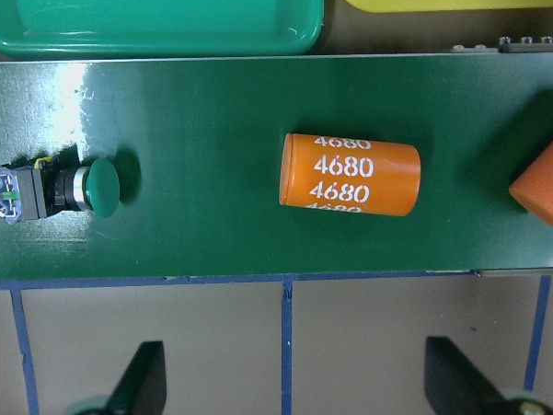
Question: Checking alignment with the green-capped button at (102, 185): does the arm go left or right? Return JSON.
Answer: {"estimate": "left"}

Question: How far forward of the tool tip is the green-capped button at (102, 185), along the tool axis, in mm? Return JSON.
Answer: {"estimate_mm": 116}

